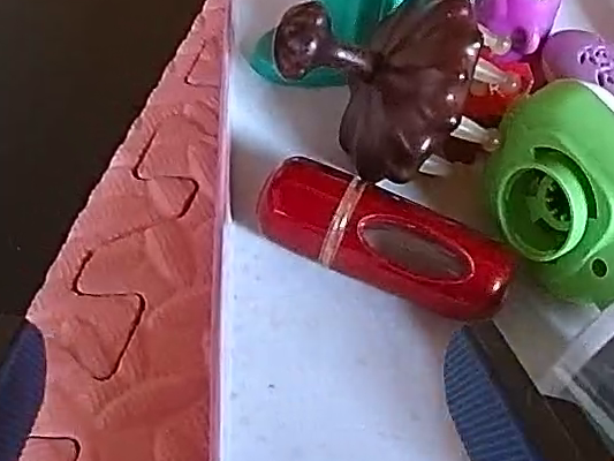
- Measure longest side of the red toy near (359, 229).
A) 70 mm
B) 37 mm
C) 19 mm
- A) 70 mm
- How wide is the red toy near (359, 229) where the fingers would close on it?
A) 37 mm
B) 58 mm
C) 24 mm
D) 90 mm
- C) 24 mm
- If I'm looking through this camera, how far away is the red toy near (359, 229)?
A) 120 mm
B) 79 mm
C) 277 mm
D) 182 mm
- D) 182 mm
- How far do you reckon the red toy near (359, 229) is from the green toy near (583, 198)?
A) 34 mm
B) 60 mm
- B) 60 mm
